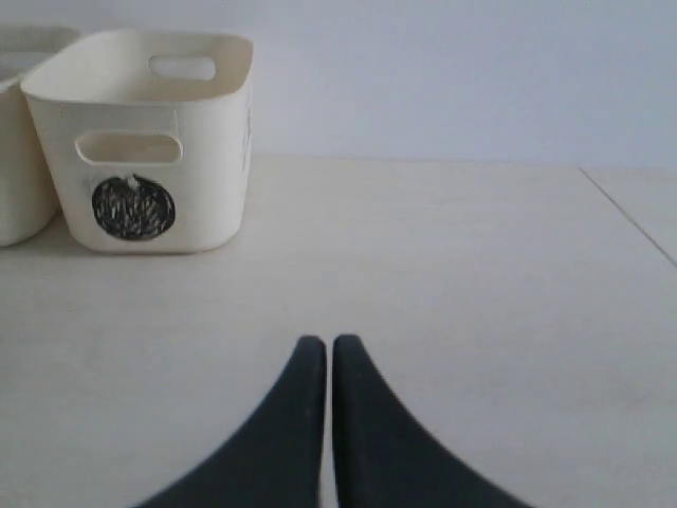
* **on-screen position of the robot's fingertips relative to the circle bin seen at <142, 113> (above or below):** below
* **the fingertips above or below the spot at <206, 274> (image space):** below
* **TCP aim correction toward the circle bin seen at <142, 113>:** left by 5.7 inches / up by 0.7 inches
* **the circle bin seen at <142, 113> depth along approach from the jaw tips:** 12.0 inches
